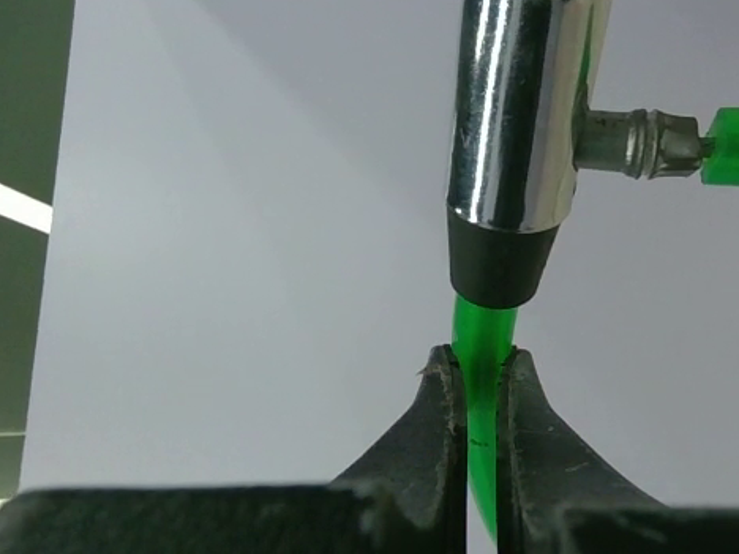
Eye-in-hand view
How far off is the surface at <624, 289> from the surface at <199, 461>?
47.0 centimetres
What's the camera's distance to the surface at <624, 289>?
64.9 centimetres
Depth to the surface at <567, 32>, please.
9.4 centimetres
